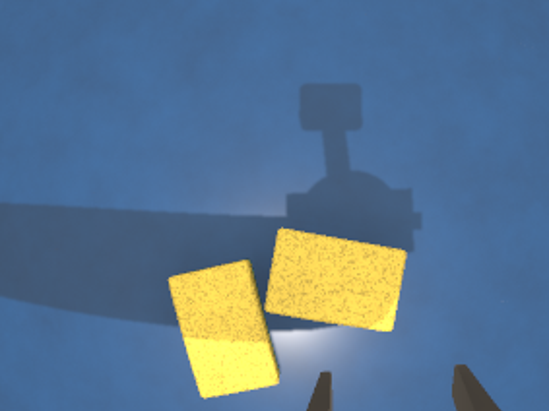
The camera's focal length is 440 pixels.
The sponge at (334,280) lies at roughly 33 centimetres from the camera.
The distance from the camera to the point at (224,301) is 35 centimetres.
The point at (309,200) lies at roughly 38 centimetres from the camera.
The camera sees the point at (10,179) at a depth of 40 centimetres.
